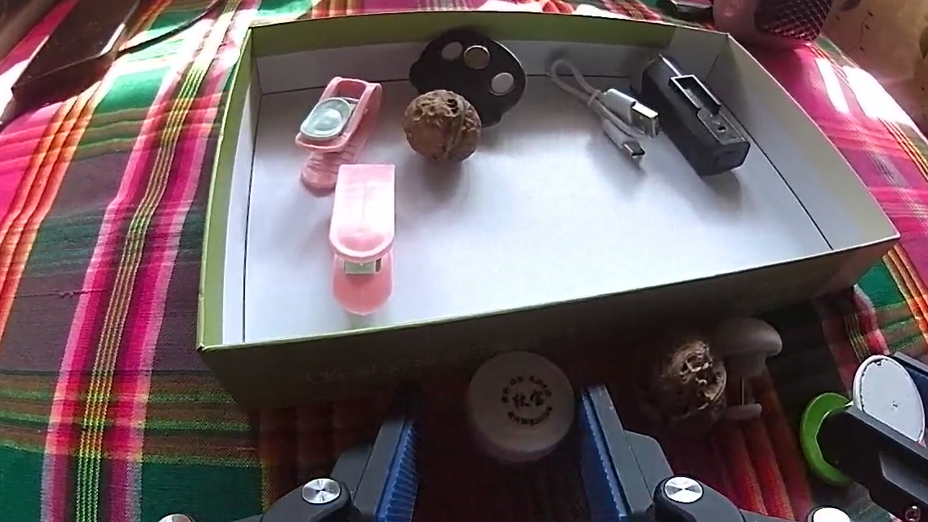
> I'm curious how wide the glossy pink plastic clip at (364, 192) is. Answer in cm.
The glossy pink plastic clip at (364, 192): about 1.7 cm.
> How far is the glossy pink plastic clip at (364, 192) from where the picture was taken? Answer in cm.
I'd estimate 13.8 cm.
